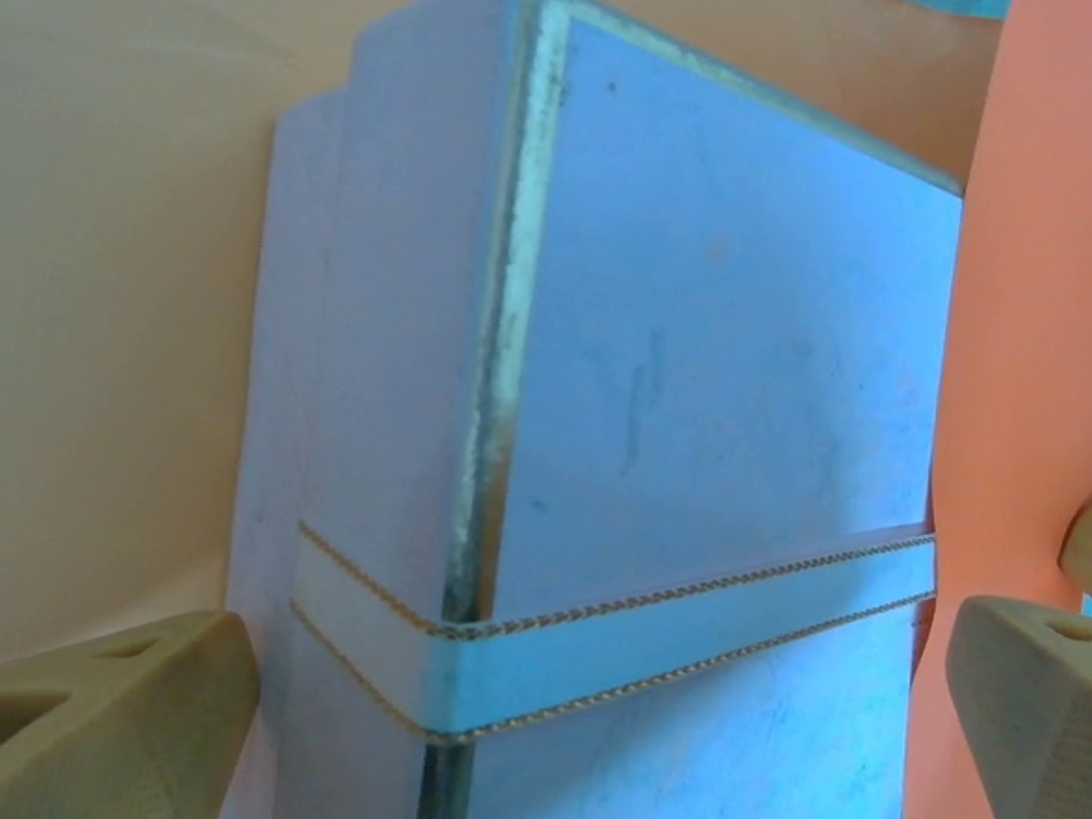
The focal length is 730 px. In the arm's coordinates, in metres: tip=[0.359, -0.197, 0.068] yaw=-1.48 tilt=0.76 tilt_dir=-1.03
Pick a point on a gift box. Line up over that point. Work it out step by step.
Gift box: pixel (584, 546)
Spot straight below the gripper: (593, 634)
Error right in the image ≈ -0.016 m
Error up in the image ≈ 0.023 m
Image right, in the arm's axes = (cos(yaw), sin(yaw)) = (cos(-1.48), sin(-1.48)) = (0.091, -0.996)
Image up, in the arm's axes = (-sin(yaw), cos(yaw)) = (0.996, 0.091)
Move = error right · image right + error up · image up = -0.016 · (0.091, -0.996) + 0.023 · (0.996, 0.091) = (0.021, 0.018) m
Target = tip + move = (0.359, -0.197) + (0.021, 0.018) = (0.380, -0.179) m
Length of the move = √(0.021² + 0.018²) = 0.028 m
Lined up before the move (within 0.02 m)? 0.028 ≥ 0.02, so no
